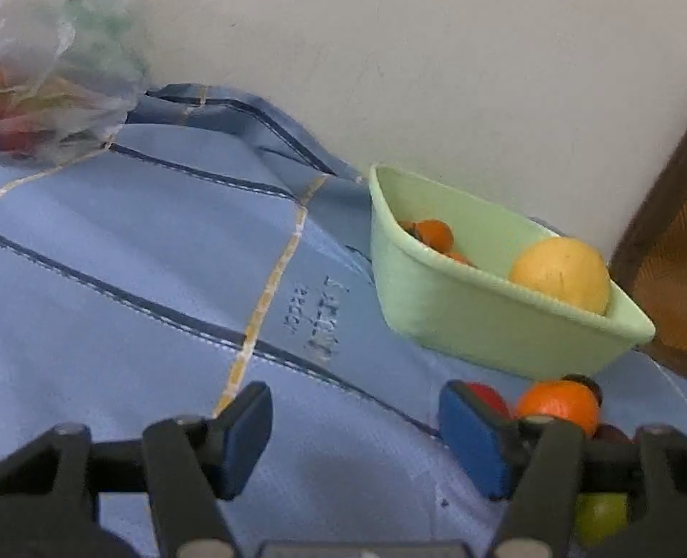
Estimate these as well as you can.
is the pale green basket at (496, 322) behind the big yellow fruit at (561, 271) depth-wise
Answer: nope
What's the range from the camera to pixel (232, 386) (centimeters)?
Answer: 19.4 cm
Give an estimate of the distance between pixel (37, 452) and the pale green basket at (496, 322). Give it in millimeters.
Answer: 215 mm
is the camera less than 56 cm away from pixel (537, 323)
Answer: yep
